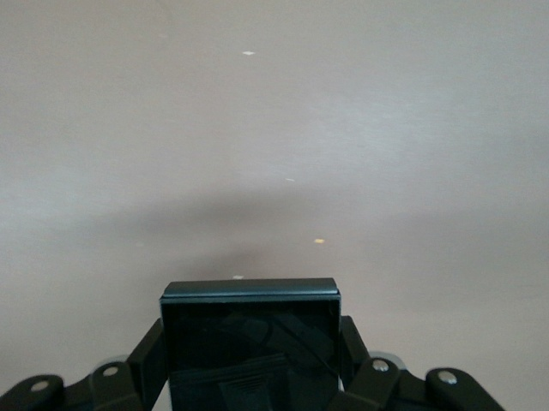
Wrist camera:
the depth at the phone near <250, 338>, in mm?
136
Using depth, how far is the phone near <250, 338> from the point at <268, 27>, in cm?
25.7
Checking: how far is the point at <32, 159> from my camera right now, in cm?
31.1
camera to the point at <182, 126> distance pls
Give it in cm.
29.9
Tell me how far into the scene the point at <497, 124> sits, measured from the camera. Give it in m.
0.282
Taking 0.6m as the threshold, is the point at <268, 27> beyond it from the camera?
No
